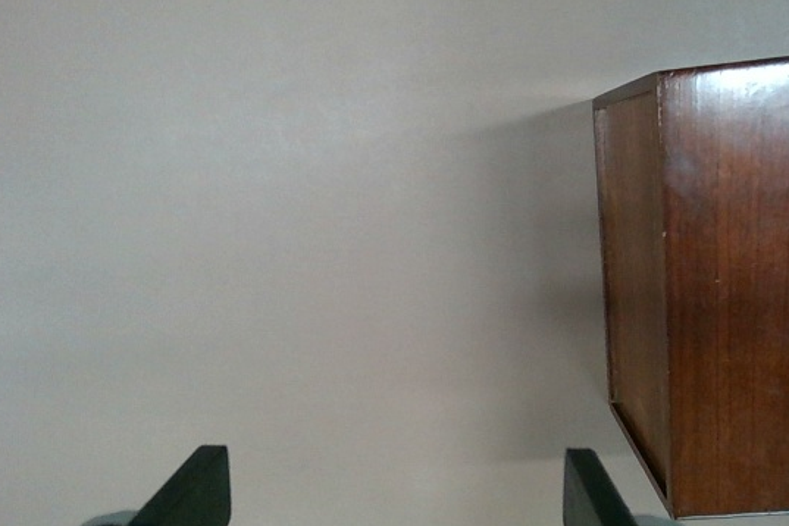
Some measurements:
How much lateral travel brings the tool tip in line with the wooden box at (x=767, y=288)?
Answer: About 254 mm right.
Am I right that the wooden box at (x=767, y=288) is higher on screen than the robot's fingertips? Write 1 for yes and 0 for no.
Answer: 1.
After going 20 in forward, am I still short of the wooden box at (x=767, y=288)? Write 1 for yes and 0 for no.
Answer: 0
